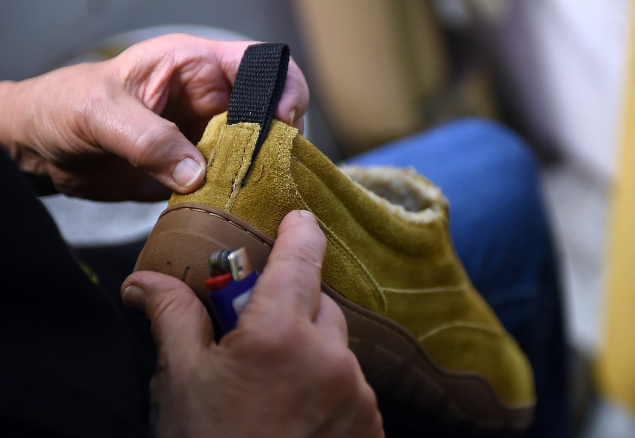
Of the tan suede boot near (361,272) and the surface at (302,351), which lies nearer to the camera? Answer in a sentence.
The nearer one is the surface at (302,351).

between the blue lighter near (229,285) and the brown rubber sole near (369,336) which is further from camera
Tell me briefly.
Probably the brown rubber sole.

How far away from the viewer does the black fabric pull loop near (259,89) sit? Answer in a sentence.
The camera is 37.2cm from the black fabric pull loop near (259,89).

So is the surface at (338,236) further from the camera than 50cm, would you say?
no

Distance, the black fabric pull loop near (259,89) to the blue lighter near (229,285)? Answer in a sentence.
The distance is about 10.1cm.

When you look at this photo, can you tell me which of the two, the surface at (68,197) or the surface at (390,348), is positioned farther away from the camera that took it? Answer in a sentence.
The surface at (68,197) is deeper.

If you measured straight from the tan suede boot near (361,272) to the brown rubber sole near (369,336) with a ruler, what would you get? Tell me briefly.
approx 3.4cm

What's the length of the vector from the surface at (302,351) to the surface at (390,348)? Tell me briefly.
8.9cm or so.

